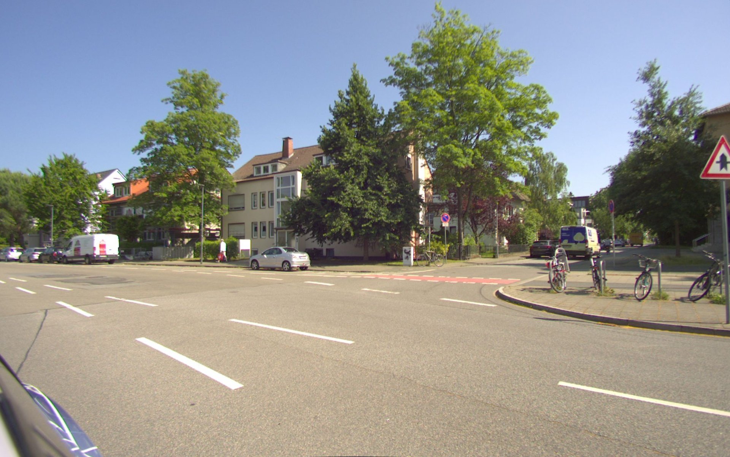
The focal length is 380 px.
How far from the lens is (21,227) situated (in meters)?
50.6

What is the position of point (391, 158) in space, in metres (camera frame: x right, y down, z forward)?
(2.21, -4.58, 26.01)

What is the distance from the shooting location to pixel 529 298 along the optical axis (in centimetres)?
943

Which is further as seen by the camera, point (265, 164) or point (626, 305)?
point (265, 164)

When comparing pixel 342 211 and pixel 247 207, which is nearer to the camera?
pixel 342 211

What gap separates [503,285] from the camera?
43.0 ft

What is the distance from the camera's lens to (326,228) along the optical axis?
25532 mm

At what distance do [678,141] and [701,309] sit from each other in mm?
15148

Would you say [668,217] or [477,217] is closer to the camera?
[668,217]

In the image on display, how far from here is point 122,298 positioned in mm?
10433

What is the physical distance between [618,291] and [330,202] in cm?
1592

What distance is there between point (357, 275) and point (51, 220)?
4346 centimetres

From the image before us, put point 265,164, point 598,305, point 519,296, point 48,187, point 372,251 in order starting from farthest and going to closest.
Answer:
point 48,187
point 265,164
point 372,251
point 519,296
point 598,305

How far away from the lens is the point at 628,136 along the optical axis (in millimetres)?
21762

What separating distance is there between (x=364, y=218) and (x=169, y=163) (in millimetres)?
24152

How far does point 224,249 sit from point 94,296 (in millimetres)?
18265

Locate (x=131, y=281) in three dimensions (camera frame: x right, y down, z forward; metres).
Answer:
(-10.02, 2.32, 16.65)

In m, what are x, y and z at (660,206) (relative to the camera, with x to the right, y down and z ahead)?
(15.59, -1.01, 19.65)

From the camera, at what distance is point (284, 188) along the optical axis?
1395 inches

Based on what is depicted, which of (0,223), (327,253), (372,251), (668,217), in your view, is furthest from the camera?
(0,223)

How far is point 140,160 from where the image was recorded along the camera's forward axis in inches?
1471

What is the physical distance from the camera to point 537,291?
1079 centimetres

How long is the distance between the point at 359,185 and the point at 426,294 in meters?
15.1
